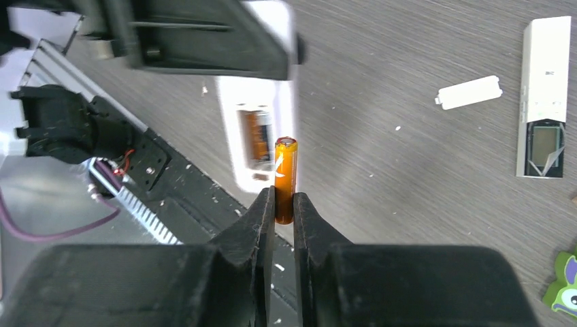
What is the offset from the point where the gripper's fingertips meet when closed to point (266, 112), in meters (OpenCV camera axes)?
(-0.011, -0.048, 0.030)

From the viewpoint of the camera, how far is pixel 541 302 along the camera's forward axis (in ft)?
0.926

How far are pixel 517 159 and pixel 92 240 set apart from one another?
0.613 m

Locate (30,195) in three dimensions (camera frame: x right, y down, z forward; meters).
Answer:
(-0.496, 0.060, 0.556)

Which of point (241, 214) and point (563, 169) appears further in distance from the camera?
point (241, 214)

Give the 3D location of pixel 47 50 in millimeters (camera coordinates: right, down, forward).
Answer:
(-476, -223, 570)

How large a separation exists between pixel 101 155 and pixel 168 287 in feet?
1.572

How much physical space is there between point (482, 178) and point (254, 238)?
30.6 centimetres

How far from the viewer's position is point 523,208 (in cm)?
29.2

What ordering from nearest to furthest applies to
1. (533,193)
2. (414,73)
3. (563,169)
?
1. (563,169)
2. (533,193)
3. (414,73)

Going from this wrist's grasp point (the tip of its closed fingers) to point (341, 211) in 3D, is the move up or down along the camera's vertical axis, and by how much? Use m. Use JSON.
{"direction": "down", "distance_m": 0.040}

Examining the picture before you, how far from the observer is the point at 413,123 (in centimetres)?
33.3

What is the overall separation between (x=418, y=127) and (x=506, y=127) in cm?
8.4

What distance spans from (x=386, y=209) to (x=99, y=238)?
0.461 meters

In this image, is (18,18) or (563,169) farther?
(18,18)

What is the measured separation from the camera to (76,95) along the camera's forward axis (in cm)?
38.0

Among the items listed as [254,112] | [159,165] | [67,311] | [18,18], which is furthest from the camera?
[18,18]

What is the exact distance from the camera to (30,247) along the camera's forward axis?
545 mm

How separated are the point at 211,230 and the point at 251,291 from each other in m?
0.369

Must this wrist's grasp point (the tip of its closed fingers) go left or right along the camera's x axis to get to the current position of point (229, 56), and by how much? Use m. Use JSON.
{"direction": "left", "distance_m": 0.029}

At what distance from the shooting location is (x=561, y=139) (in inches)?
10.42

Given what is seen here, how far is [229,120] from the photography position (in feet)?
0.628

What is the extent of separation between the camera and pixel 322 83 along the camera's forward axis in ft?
1.224

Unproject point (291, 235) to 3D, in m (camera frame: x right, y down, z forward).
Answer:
(0.002, 0.090, 0.373)

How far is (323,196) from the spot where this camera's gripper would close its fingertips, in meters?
0.220

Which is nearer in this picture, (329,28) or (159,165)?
(329,28)

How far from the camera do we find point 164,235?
1.444 feet
